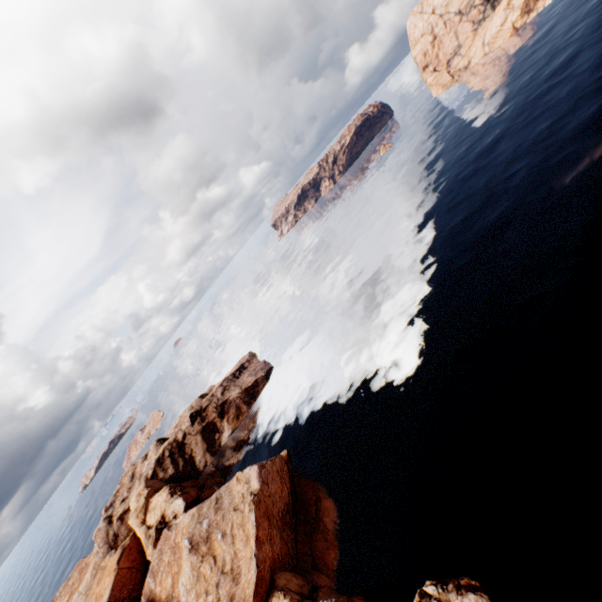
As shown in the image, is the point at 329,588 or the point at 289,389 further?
the point at 289,389

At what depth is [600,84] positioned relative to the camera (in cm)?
4659

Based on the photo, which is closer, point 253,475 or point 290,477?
point 253,475

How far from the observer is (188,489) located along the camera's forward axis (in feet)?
193

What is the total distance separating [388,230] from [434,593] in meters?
65.8

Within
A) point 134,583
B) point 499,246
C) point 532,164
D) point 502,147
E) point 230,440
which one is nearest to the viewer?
point 499,246

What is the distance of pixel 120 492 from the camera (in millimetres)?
78875

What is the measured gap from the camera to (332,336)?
204 feet

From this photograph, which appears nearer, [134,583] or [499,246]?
[499,246]

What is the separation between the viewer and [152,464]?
228ft

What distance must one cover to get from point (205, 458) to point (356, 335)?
4631cm

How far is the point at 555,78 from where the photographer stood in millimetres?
58156

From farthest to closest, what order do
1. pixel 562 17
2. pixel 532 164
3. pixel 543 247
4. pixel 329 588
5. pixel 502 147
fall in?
pixel 562 17
pixel 502 147
pixel 532 164
pixel 543 247
pixel 329 588

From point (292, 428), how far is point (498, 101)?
87652 mm

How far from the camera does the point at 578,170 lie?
3916 cm

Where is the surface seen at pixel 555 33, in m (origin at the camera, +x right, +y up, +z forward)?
(60.12, 63.23, 71.12)

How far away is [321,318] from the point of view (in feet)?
237

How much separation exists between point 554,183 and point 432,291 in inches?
824

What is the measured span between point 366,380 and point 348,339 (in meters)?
12.4

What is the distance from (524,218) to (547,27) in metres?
75.6

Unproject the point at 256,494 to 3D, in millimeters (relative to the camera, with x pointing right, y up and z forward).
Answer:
(-5404, -23380, 36406)

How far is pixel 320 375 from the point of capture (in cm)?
5628

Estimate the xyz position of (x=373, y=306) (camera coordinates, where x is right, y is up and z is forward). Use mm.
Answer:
(13820, -981, 57062)
